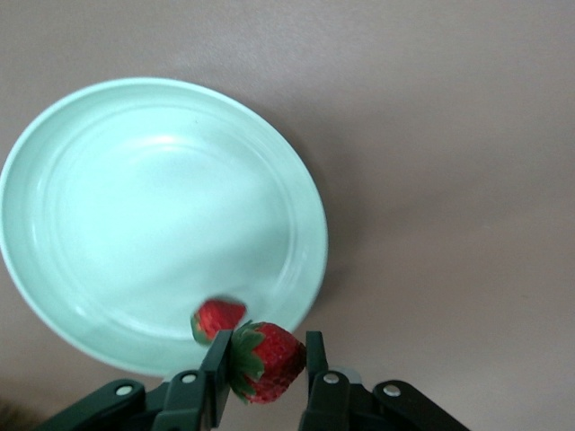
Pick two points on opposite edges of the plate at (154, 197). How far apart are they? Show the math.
True span ≈ 19.2 cm
Edges: (12, 277), (303, 164)
Span in pixels = √((303 − 12)² + (277 − 164)²) = 312 px
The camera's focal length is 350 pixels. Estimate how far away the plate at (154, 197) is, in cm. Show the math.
Distance = focal length × true span ÷ span in pixels = 350 × 19.2 ÷ 312 = 21.5 cm
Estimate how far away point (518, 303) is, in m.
0.271
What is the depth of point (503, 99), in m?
0.220
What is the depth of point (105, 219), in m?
0.226
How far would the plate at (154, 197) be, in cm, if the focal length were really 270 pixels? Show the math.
Distance = focal length × true span ÷ span in pixels = 270 × 19.2 ÷ 312 = 16.6 cm
